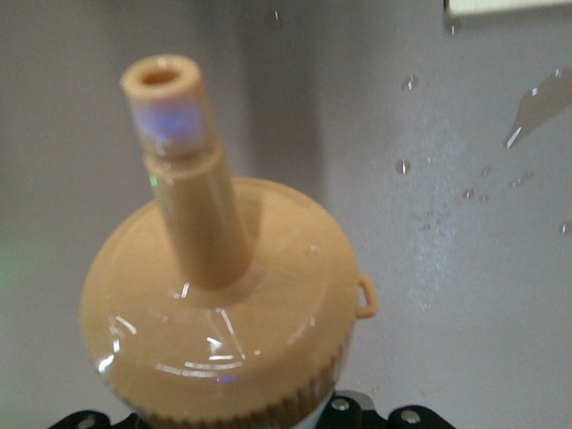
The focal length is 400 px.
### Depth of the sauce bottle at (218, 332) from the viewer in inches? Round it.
3 inches

